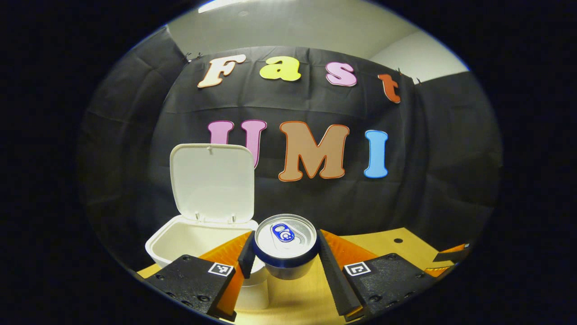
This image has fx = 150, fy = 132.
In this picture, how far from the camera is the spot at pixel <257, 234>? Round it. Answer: Roughly 0.12 meters
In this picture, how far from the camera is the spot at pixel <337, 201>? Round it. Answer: Roughly 0.65 meters
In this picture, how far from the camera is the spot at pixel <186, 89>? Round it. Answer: Roughly 0.60 meters
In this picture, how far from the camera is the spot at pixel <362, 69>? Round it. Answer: Roughly 0.59 meters
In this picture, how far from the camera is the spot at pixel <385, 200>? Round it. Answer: Roughly 0.64 meters
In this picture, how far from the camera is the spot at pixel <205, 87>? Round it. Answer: Roughly 0.61 meters
